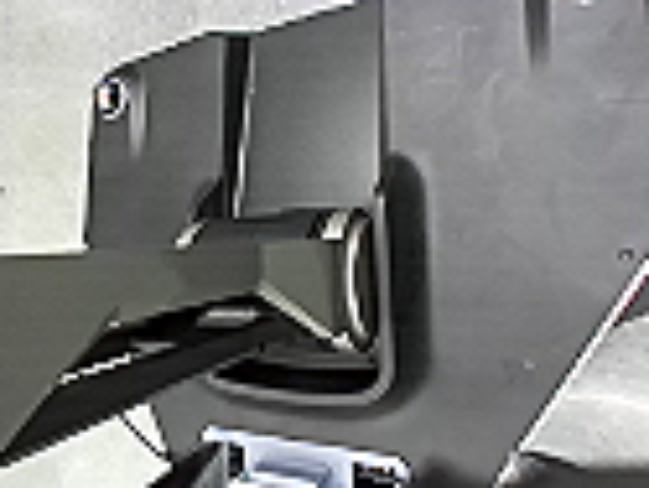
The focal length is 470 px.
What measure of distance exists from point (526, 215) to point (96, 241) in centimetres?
51.8

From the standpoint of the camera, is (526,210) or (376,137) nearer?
(526,210)

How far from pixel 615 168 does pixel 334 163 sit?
0.817ft

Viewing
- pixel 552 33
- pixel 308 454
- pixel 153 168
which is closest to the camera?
pixel 552 33

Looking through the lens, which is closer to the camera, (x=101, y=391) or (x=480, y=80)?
(x=101, y=391)

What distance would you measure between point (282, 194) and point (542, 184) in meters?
0.26

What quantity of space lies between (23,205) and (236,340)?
42.54 inches

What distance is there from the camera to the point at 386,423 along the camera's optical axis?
1.342ft

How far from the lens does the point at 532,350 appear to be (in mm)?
372

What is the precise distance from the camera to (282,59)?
56.4cm

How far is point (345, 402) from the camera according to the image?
15.76 inches

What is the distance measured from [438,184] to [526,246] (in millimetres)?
88

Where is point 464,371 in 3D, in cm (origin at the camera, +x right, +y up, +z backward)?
(11.4, -10.4, -38.8)

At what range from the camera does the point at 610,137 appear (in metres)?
0.37

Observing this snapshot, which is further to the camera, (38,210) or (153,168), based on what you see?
(38,210)

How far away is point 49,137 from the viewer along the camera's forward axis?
1.06 m

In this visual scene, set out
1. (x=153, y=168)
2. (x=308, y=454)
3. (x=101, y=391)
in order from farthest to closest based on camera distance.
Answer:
1. (x=153, y=168)
2. (x=308, y=454)
3. (x=101, y=391)

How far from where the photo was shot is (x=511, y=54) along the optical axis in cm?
40.1

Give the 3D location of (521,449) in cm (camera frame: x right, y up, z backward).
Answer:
(15.6, -16.3, -37.9)

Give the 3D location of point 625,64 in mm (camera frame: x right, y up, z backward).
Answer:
(231, 138, -369)

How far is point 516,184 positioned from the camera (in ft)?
1.27

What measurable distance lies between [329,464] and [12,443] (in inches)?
12.71

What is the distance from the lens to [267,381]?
459 mm
